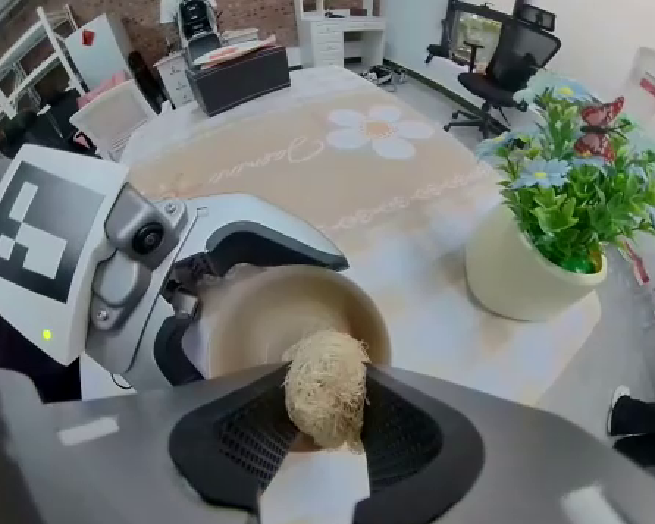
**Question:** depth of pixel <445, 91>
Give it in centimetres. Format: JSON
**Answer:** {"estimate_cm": 198.1}

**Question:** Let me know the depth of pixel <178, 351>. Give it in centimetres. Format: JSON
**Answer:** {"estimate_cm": 11.8}

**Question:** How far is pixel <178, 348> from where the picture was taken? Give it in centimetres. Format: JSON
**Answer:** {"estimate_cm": 11.9}

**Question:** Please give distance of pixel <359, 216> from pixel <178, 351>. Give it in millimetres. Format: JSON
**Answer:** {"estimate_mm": 204}

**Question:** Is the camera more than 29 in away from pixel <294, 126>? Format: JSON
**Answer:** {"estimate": false}

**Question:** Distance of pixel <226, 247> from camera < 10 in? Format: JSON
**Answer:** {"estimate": true}

